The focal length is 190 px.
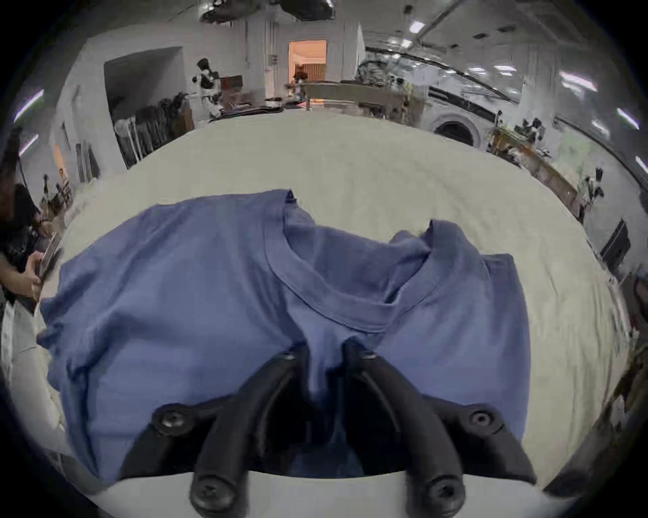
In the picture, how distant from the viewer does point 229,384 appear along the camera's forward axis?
0.11 metres

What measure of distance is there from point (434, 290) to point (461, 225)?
0.11 metres

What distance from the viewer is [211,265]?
0.509 feet

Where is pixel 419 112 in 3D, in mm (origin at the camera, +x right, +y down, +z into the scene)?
(664, -1033, 981)

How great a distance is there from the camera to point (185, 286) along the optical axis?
141 mm

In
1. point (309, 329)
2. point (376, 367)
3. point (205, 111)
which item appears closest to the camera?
point (376, 367)

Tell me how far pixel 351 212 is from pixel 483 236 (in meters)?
0.17

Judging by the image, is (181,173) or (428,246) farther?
(181,173)

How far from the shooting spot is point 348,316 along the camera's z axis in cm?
14.2

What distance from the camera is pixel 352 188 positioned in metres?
0.23

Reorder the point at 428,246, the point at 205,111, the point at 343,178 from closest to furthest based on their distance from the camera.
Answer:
1. the point at 428,246
2. the point at 343,178
3. the point at 205,111

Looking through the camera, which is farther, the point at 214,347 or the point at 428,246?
the point at 428,246

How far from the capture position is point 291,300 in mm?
146

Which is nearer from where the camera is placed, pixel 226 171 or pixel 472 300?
pixel 472 300

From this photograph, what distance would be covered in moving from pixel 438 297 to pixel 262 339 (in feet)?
0.50

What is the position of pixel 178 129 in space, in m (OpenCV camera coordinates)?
(-3.077, -2.750, 2.660)

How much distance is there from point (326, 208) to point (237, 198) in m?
0.10

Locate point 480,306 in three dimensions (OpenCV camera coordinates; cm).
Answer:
(15.4, 4.6, 14.6)

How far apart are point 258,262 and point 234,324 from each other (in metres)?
0.06

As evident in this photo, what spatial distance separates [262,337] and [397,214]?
17.9 centimetres

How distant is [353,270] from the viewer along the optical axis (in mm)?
159

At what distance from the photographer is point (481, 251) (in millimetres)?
173

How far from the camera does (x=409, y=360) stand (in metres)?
0.12
